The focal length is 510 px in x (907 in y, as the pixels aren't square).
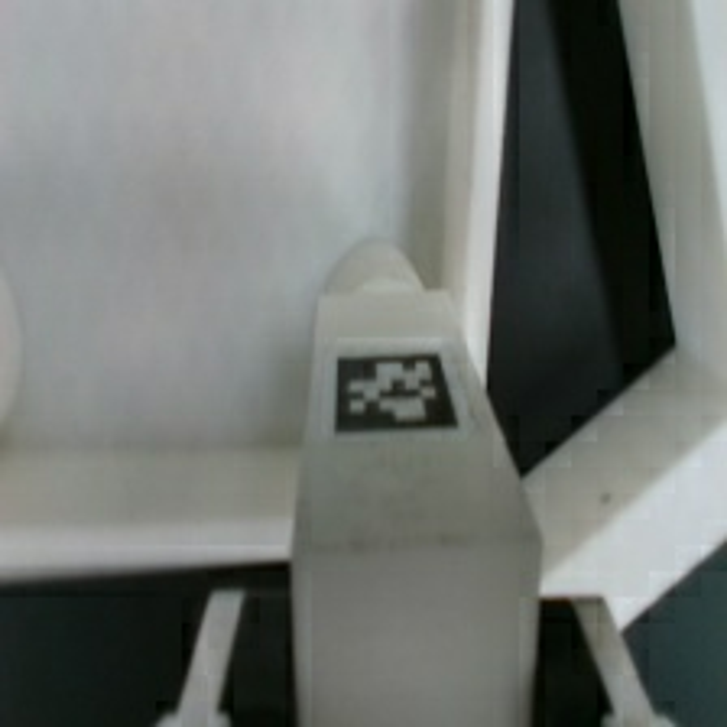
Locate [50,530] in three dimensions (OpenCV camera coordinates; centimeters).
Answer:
(-9.4, 2.9, 15.1)

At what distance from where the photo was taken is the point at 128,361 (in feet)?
0.486

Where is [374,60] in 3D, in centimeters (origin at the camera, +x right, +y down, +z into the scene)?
(0.2, -4.5, 13.9)

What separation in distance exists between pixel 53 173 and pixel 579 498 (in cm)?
15.5

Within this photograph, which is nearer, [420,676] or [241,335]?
[420,676]

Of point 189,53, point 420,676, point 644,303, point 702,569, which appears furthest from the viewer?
point 702,569

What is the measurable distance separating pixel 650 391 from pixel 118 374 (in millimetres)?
160

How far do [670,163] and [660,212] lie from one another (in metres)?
0.013

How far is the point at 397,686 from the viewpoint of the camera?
6.8cm

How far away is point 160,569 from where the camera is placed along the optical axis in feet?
0.534

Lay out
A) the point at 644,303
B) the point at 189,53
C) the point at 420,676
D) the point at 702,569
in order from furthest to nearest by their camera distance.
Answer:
the point at 702,569 → the point at 644,303 → the point at 189,53 → the point at 420,676

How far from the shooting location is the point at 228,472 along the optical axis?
0.515 ft

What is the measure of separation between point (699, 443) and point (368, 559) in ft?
0.379

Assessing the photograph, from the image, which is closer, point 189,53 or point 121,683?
point 189,53

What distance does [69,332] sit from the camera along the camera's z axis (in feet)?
0.477

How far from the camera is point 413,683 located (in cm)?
6.8

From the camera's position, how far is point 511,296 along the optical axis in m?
0.156

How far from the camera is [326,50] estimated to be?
5.43 inches

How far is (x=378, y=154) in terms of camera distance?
0.472 ft

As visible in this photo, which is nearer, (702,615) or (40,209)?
(40,209)

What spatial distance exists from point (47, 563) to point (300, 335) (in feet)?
0.281

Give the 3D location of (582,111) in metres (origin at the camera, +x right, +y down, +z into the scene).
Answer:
(0.062, -0.040, 0.148)
